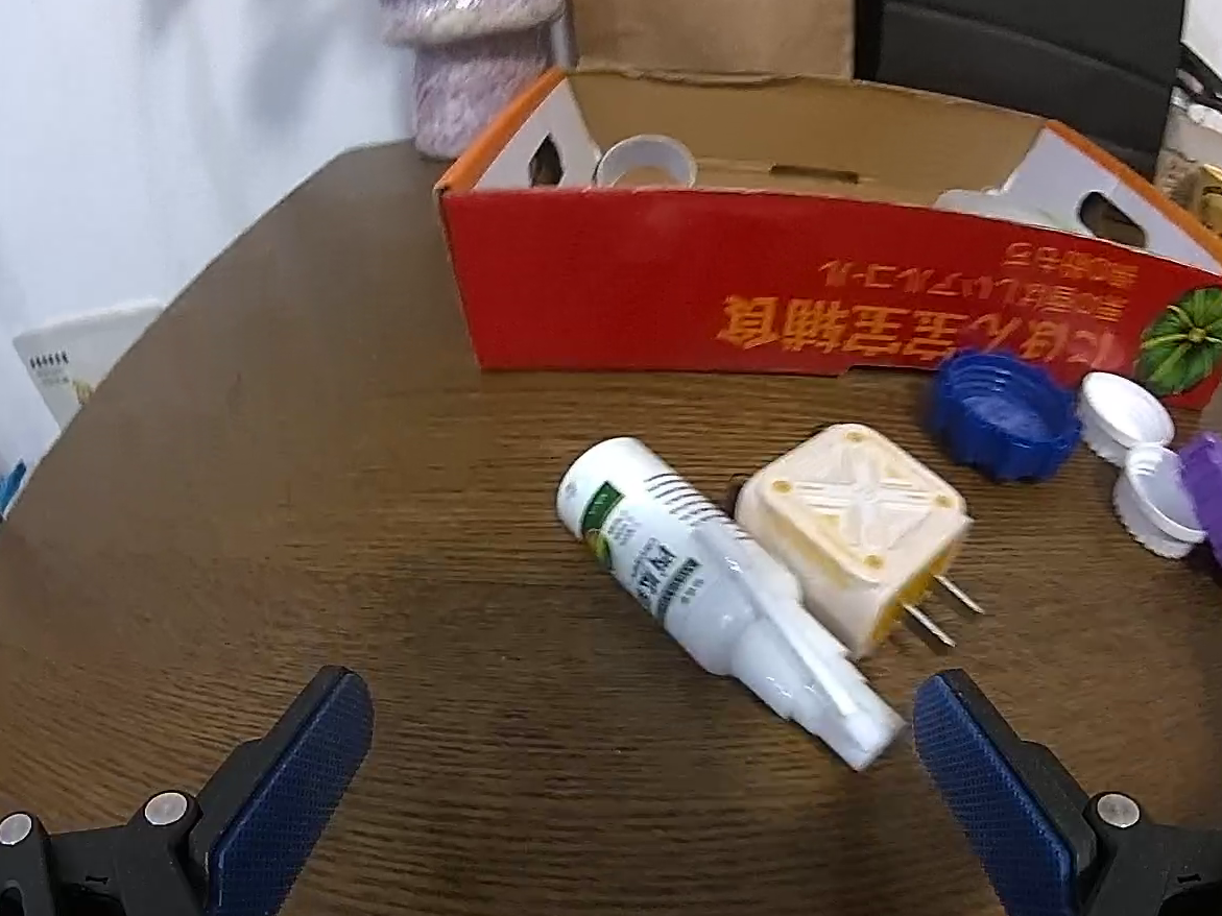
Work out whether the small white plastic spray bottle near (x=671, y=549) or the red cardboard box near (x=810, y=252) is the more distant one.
The red cardboard box

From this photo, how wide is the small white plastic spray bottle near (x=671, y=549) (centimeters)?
2.6 cm

